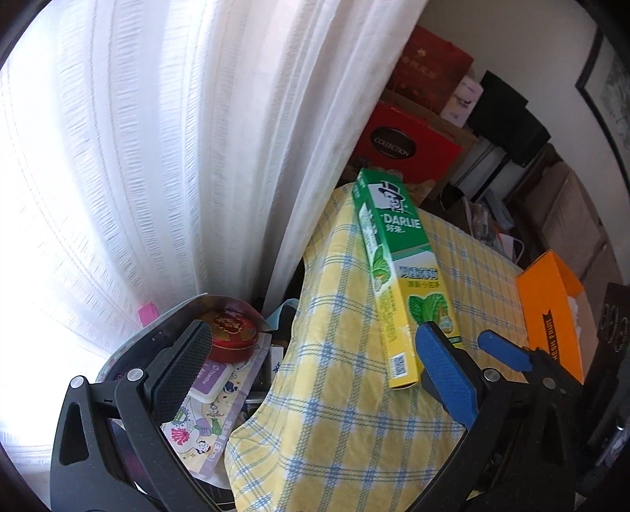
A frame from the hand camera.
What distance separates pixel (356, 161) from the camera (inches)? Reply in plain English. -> From the viewpoint of this photo, pixel (356, 161) is 22.3 inches away.
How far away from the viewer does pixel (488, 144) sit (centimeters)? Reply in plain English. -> The estimated depth of pixel (488, 144) from the camera is 77.4 centimeters.
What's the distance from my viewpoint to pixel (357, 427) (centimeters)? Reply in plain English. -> Along the camera's viewing axis, pixel (357, 427) is 14.5 centimeters out.
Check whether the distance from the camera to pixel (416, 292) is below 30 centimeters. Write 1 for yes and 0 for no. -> 1
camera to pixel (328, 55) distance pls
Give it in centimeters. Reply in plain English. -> Pixel (328, 55) sits 16.4 centimeters from the camera.
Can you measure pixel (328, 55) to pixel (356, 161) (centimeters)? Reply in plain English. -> Pixel (356, 161) lies at a distance from pixel (328, 55) of about 41.7 centimeters.
